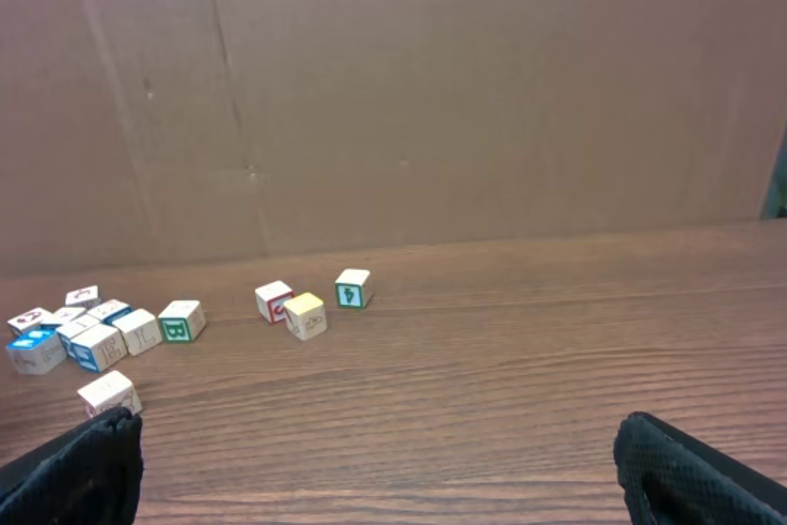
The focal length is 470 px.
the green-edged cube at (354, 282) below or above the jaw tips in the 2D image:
above
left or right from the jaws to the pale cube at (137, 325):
left
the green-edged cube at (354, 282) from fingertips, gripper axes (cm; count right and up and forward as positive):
[-4, -15, 36]
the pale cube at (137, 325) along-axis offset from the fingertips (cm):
31
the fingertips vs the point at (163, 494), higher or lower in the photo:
higher
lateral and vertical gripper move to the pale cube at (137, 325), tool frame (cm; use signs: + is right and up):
[-24, -17]
